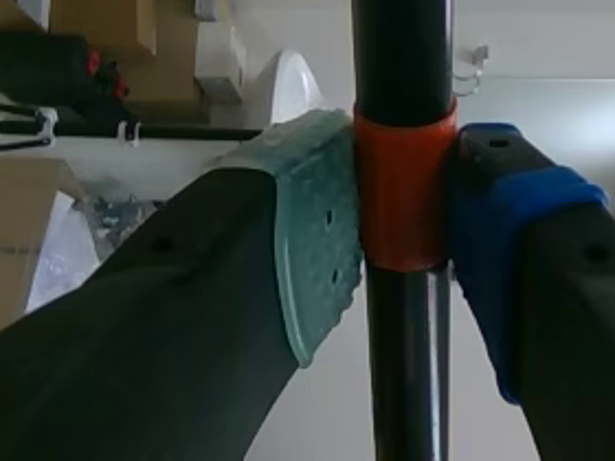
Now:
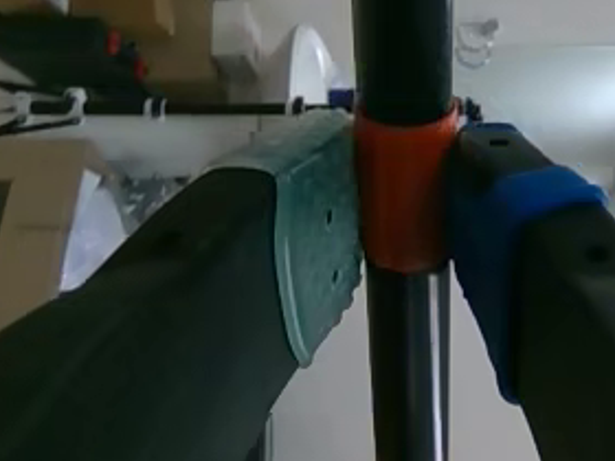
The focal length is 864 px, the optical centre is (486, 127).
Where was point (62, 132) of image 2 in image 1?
[34, 152]
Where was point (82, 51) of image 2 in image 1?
[60, 69]
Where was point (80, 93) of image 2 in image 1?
[51, 113]
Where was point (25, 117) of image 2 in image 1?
out of view
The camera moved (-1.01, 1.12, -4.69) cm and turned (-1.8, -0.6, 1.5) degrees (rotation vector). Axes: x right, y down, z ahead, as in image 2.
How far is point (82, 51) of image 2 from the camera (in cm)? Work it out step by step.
Match in image 1: (60, 69)
Lens distortion: small
With the camera's turn undone = (60, 69) rotated by (1.8, 0.6, -1.5) degrees = (68, 53)
Shift in x = 68 - 82 = -14 px
Pixels from centre = 68 - 486 = -418 px
Depth = (focal length * move right - pixels from centre * move ahead) / shift = (864 * (-1.01) - (-418) * (-4.69)) / (-14) = (-872.64 - 1960.42) / (-14) = -2833.06 / (-14) = 202.4 cm
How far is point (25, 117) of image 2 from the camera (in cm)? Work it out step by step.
Match in image 1: out of view, so can't triangulate
Estimated depth: about 161.5 cm
